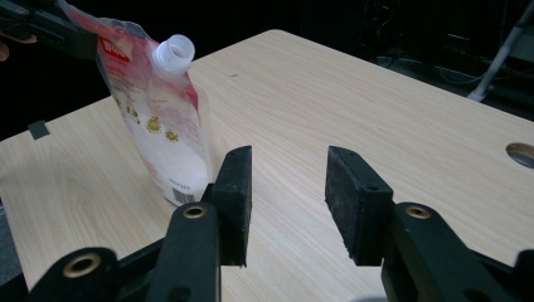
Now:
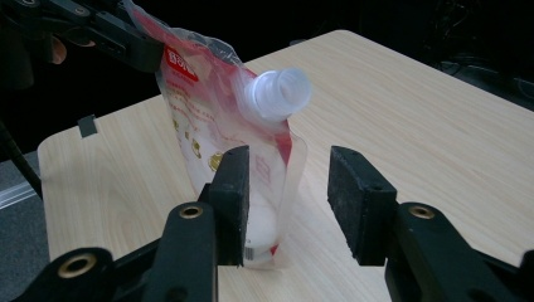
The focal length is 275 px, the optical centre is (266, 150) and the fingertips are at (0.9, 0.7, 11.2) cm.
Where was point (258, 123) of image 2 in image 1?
[168, 79]
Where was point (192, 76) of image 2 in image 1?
[123, 58]
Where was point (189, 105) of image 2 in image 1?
[126, 82]
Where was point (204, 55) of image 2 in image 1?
[126, 37]
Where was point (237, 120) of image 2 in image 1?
[157, 82]
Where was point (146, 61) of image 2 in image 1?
[84, 49]
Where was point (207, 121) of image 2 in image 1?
[140, 92]
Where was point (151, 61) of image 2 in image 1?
[88, 49]
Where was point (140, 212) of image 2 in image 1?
[99, 193]
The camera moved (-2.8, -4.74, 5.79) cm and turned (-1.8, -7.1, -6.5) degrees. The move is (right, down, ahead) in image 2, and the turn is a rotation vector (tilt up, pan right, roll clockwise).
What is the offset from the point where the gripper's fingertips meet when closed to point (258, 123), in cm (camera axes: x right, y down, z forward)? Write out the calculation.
Same point in image 1: (168, 79)
Lens distortion: small
With the camera's turn undone = (168, 79) rotated by (1.8, 7.1, 6.5) degrees = (213, 64)
Parallax in y = 64 − 123 = -59 px
Pixels from centre = 64 − 150 = -86 px
Depth = (focal length × move down − pixels from centre × move ahead) / parallax = (275 × (-4.74) − (-86) × 5.79) / (-59) = (-1303.5 − (-497.94)) / (-59) = -805.56 / (-59) = 13.7 cm
Right of the camera = (x − centre x) × depth / focal length = (258 − 266) × 13.7 / 275 = -0.4 cm
Down from the camera = (y − centre y) × depth / focal length = (123 − 150) × 13.7 / 275 = -1.3 cm
From the fingertips = (right, down, depth) − fingertips = (-0.4, -1.3, 13.7) − (0.9, 0.7, 11.2) = (-1.3, -2.0, 2.5) cm
Would the fingertips close on that exact spot? no
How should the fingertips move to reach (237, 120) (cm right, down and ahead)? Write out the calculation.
Same point in image 1: (157, 82)
Lens distortion: small
With the camera's turn undone = (157, 82) rotated by (1.8, 7.1, 6.5) degrees = (202, 66)
Parallax in y = 66 − 120 = -54 px
Pixels from centre = 66 − 150 = -84 px
Depth = (focal length × move down − pixels from centre × move ahead) / parallax = (275 × (-4.74) − (-84) × 5.79) / (-54) = (-1303.5 − (-486.36)) / (-54) = -817.14 / (-54) = 15.1 cm
Right of the camera = (x − centre x) × depth / focal length = (237 − 266) × 15.1 / 275 = -1.6 cm
Down from the camera = (y − centre y) × depth / focal length = (120 − 150) × 15.1 / 275 = -1.6 cm
From the fingertips = (right, down, depth) − fingertips = (-1.6, -1.6, 15.1) − (0.9, 0.7, 11.2) = (-2.5, -2.3, 3.9) cm
Would the fingertips close on that exact spot? no
